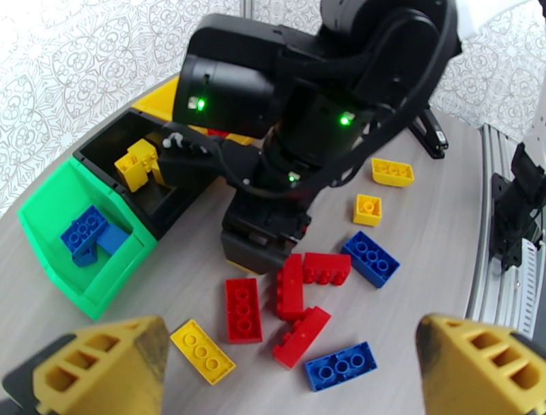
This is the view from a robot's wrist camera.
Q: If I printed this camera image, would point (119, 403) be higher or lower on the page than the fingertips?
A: lower
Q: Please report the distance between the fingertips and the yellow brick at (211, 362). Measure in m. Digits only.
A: 0.192
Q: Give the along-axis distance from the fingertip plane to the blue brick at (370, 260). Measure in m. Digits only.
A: 0.176
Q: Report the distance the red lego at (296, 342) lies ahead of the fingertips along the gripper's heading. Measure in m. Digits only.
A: 0.088
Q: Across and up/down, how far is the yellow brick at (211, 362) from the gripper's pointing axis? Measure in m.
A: left: 0.074; down: 0.160
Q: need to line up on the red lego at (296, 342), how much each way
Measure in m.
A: right: 0.007; down: 0.135
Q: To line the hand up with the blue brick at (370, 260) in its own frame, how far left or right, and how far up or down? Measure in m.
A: right: 0.091; down: 0.112
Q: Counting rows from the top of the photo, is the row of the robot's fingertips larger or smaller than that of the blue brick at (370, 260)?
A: larger
